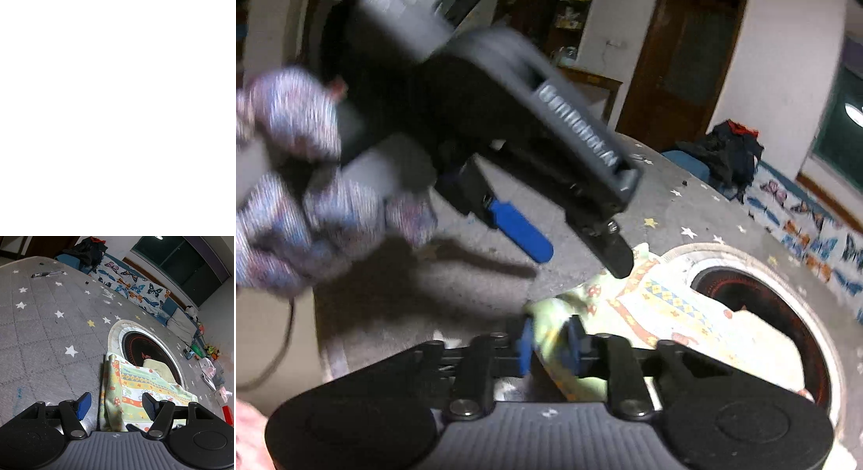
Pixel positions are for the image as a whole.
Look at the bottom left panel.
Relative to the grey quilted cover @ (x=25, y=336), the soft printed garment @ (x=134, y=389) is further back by 0.05 m.
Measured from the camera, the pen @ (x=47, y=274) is 0.33 m away.
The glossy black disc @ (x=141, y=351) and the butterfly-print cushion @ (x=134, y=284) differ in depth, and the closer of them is the glossy black disc.
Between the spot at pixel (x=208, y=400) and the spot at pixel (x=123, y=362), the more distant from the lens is the spot at pixel (x=208, y=400).
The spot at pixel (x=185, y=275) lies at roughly 2.28 m from the camera.
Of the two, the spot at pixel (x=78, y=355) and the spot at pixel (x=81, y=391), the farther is the spot at pixel (x=78, y=355).
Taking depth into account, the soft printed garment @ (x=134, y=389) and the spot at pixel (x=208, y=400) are 0.47 m apart.
